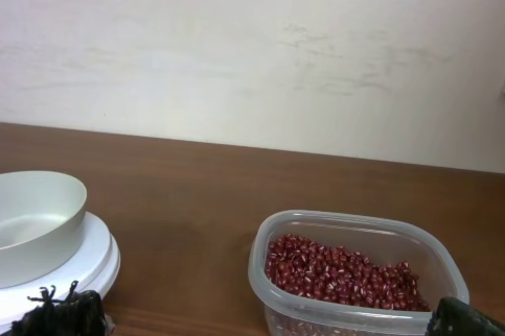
<question>How far away from the viewer does the bowl at x=10, y=213 sit, in centimetres? No need to be exact. Tell me briefly.</question>
<answer>Around 32 cm.</answer>
<question>Relative to my gripper, is the bowl at x=10, y=213 on the left or the right? Tell me briefly.</question>
<answer>Easy: left.</answer>
